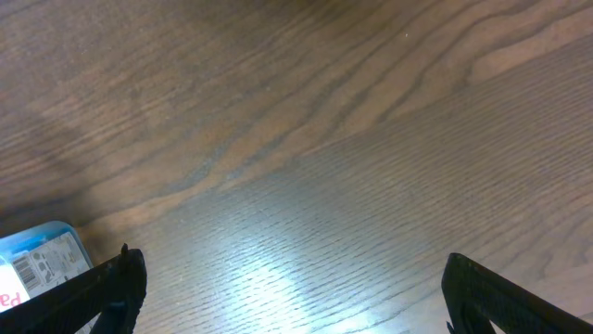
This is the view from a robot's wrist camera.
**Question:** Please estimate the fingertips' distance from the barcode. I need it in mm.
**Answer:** 222

